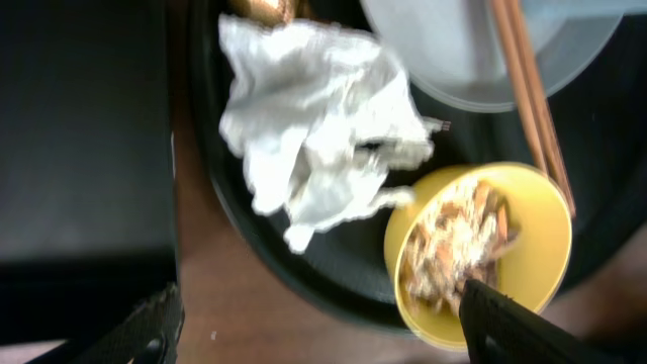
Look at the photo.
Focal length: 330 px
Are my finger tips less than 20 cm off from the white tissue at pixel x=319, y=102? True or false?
True
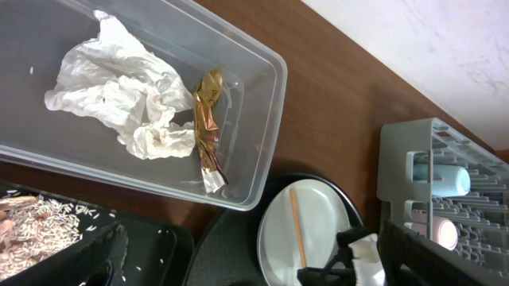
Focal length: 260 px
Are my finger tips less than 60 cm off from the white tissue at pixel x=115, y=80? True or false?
True
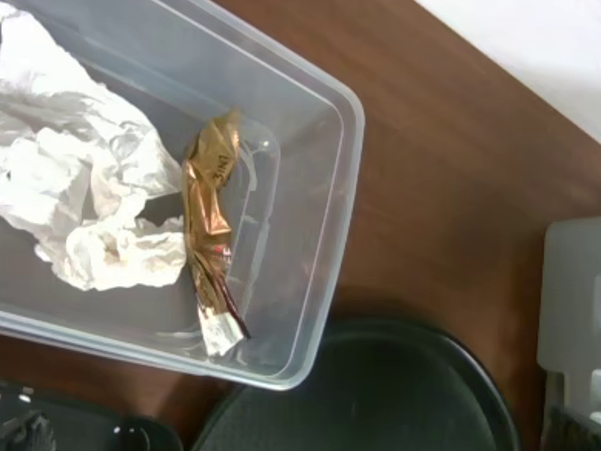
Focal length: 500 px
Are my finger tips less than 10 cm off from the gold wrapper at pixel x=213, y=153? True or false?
False
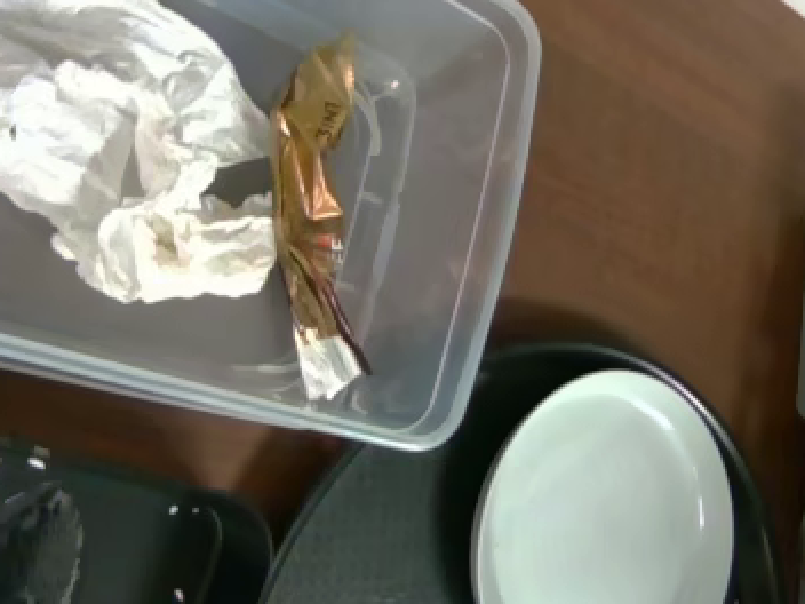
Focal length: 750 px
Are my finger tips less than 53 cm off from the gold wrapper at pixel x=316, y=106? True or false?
True
